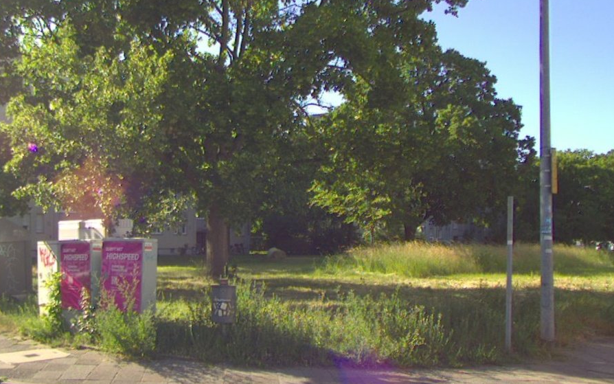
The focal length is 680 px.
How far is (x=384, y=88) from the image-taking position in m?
17.3

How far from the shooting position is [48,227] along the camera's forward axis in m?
45.4

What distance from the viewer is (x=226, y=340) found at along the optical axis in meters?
8.43

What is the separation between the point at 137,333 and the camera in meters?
8.12

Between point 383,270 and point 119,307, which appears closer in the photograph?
point 119,307

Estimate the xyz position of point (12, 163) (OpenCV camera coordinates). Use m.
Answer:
(-6.47, -0.65, 14.19)

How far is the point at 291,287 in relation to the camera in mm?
16093

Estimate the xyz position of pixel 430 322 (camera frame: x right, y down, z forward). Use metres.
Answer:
(1.51, 1.61, 9.08)

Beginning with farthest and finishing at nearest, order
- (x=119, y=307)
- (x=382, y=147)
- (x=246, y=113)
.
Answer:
(x=382, y=147), (x=246, y=113), (x=119, y=307)

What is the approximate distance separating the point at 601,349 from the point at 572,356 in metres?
0.76

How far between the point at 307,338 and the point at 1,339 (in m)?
4.40

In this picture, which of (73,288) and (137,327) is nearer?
(137,327)

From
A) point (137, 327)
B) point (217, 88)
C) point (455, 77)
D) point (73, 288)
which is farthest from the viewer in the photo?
point (455, 77)

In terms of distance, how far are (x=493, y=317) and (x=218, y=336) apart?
3.83 m

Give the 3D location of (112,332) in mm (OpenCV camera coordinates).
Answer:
(-2401, 1684, 8151)

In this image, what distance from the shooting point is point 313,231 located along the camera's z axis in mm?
66807

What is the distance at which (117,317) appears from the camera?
320 inches

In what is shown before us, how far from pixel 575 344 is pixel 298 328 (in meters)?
3.53

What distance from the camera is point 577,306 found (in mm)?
13034

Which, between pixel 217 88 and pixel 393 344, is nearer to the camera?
pixel 393 344

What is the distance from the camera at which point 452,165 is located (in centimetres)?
4825

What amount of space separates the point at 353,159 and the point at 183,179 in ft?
14.0

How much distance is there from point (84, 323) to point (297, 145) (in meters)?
12.5
